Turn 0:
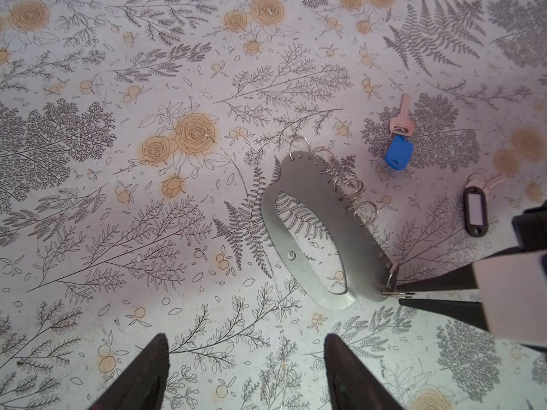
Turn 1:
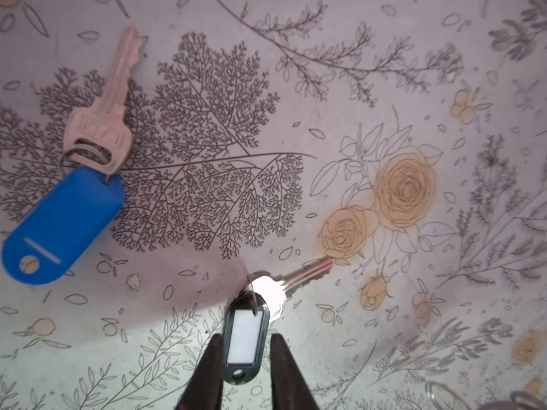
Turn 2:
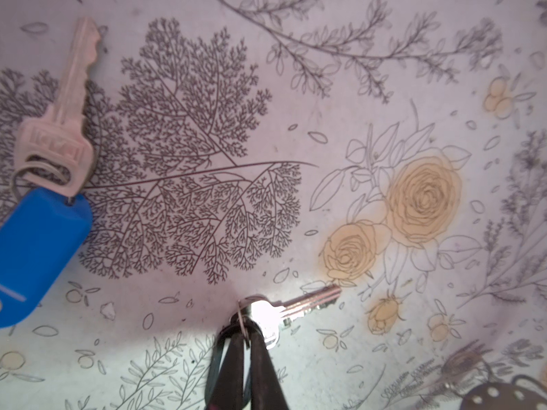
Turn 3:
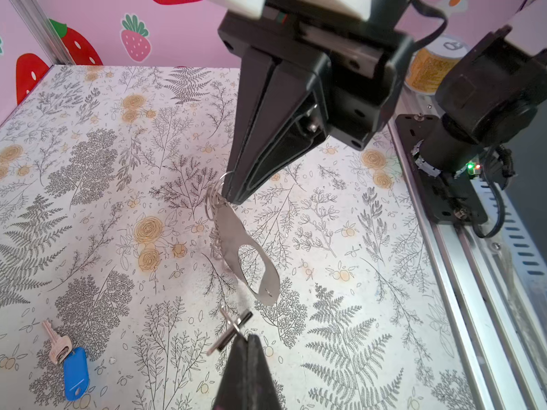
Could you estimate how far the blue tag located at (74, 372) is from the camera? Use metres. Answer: That's 0.202 meters.
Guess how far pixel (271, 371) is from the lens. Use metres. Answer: That's 0.230 meters.
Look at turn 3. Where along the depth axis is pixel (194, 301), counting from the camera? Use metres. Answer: Estimated at 0.257 meters.
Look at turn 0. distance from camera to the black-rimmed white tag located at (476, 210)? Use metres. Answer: 0.258 meters.
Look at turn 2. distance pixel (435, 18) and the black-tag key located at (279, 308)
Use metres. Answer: Approximately 0.128 meters.
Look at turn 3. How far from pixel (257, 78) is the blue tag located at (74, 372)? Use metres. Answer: My estimate is 0.301 meters.
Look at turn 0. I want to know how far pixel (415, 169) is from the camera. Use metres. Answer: Its depth is about 0.260 meters.
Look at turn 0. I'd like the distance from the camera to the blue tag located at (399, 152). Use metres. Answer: Roughly 0.250 meters from the viewpoint.
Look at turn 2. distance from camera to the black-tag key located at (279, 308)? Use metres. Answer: Roughly 0.105 meters.
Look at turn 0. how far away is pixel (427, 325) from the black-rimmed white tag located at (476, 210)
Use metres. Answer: Looks like 0.121 meters.
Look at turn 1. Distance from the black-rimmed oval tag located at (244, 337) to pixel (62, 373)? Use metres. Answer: I'd say 0.085 meters.
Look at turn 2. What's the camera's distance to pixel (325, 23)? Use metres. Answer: Approximately 0.090 meters.
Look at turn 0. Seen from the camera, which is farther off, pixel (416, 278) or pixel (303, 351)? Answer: Pixel (416, 278) is further.
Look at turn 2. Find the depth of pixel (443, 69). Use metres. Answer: It's roughly 0.106 meters from the lens.
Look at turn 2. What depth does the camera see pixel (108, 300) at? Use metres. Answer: Pixel (108, 300) sits about 0.084 meters away.
